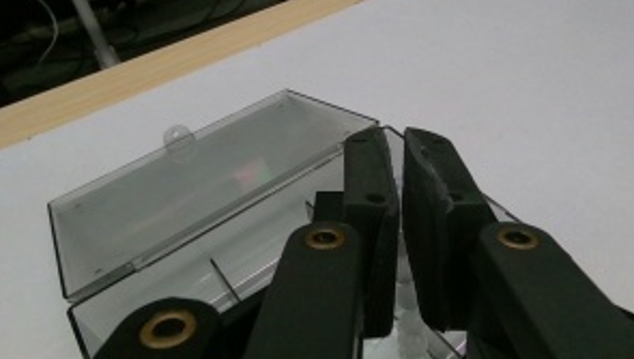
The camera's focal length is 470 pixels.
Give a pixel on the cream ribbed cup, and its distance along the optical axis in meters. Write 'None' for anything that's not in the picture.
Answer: None
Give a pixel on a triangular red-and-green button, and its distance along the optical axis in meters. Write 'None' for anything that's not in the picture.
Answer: None
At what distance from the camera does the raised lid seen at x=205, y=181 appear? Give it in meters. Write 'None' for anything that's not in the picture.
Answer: about 0.315 m
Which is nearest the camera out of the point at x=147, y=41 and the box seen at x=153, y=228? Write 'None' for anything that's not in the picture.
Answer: the box seen at x=153, y=228
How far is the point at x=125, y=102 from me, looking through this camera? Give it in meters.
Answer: about 0.394 m
